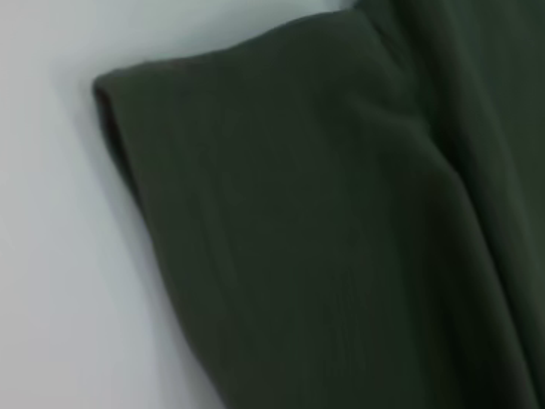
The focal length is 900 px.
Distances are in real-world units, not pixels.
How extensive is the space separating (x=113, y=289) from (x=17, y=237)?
2.1 centimetres

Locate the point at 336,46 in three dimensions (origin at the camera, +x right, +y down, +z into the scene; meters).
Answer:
(0.017, -0.042, 0.236)

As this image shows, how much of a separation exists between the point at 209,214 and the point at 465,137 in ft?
0.281

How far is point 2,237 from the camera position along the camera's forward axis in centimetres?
17.5

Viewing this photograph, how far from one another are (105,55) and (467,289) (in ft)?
0.334

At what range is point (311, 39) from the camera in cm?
23.4

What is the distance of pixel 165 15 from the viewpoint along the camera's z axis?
21.5cm

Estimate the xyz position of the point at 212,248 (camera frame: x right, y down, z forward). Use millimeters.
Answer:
(-13, 9, 198)

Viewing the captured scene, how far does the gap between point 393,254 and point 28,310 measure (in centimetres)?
9.1

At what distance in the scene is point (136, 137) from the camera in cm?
19.7

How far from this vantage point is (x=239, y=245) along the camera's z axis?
201mm

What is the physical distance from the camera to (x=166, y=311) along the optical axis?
18.7cm

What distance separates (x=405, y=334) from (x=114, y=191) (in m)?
0.077

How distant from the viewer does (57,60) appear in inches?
7.66

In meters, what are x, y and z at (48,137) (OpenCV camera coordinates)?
(-0.046, -0.014, 0.187)

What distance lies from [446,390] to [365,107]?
0.074m

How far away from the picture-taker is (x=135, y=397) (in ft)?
0.581

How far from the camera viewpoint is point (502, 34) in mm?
281

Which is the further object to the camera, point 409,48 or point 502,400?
point 409,48
